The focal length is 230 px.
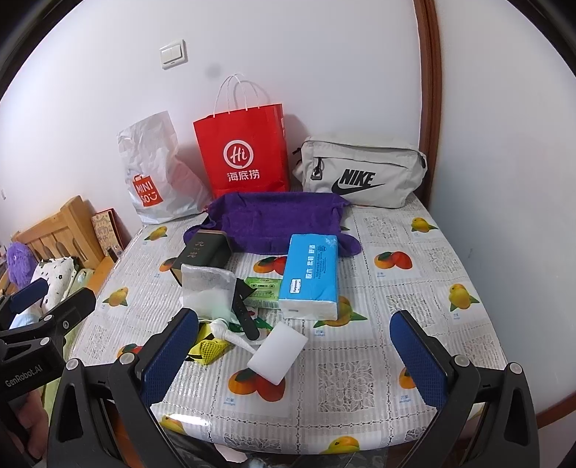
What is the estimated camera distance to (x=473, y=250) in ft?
1.625

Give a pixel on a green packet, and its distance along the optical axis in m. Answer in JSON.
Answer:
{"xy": [261, 292], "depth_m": 0.372}

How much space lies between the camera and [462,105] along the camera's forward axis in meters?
0.432

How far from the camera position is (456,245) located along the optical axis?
1.911ft

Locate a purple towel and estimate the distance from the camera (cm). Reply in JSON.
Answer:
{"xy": [274, 220], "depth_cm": 58.5}

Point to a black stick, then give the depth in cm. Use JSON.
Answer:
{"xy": [243, 312], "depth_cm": 34.3}

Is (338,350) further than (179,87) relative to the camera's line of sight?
No

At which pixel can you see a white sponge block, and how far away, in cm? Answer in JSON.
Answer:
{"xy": [278, 351], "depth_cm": 27.6}

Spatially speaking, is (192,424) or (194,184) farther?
(194,184)

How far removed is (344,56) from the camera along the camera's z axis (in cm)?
51.7

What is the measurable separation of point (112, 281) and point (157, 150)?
1.212 ft

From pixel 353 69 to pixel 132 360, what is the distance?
0.780m

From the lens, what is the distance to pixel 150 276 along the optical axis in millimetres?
472

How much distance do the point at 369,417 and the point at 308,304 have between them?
0.630 feet

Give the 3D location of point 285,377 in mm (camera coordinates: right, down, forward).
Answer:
(-5, 204, 277)

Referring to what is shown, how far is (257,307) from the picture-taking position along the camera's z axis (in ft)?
1.225

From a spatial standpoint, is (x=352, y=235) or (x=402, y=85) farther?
(x=402, y=85)

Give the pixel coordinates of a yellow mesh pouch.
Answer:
(208, 349)

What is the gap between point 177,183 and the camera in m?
0.574

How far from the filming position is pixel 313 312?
0.337m

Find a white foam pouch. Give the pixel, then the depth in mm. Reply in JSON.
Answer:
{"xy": [206, 294], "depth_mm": 318}

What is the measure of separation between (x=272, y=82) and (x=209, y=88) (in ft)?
0.646

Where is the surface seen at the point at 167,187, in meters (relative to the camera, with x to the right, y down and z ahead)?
(-0.333, -0.132, 0.555)
